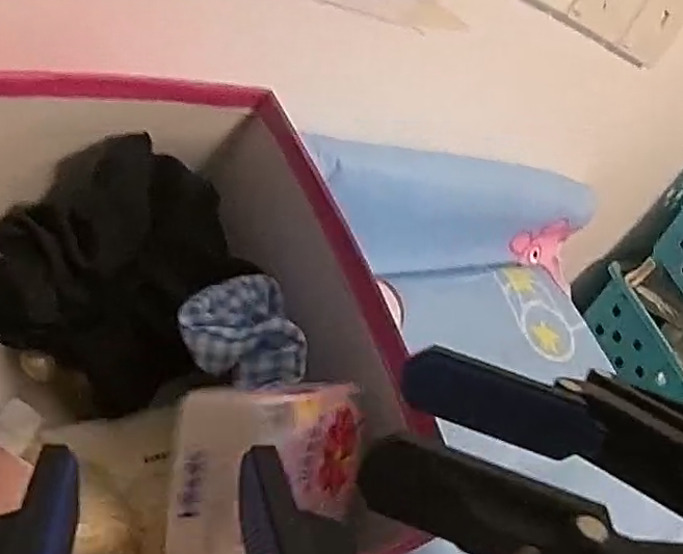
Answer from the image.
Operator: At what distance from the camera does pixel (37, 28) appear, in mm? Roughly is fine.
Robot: about 209 millimetres
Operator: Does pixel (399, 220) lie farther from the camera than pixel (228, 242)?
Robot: yes
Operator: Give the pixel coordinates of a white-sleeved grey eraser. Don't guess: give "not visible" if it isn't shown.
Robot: not visible
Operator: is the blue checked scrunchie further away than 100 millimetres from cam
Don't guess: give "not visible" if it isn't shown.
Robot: yes
